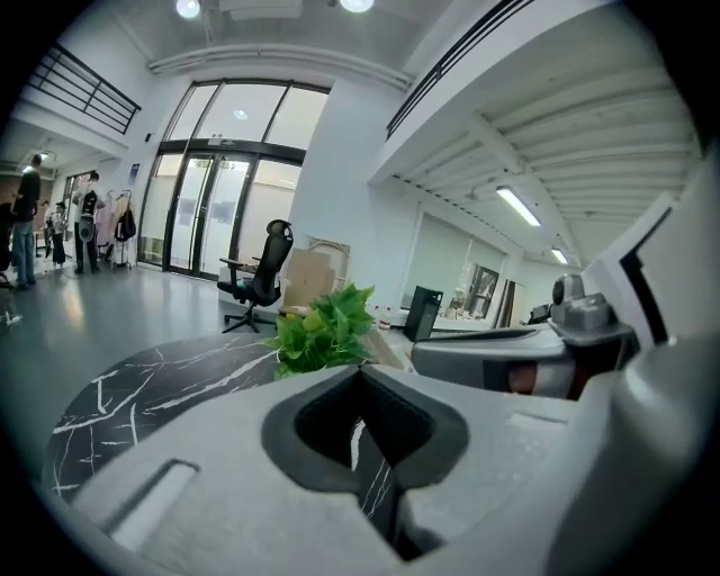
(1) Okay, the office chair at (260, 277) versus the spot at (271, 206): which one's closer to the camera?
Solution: the office chair at (260, 277)
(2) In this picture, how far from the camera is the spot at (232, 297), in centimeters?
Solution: 221.9 centimeters
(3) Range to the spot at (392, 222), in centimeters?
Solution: 306.9 centimeters
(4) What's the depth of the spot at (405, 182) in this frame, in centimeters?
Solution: 293.8 centimeters
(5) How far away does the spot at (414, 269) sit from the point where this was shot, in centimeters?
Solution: 347.0 centimeters
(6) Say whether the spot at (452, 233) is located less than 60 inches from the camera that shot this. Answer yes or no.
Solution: no
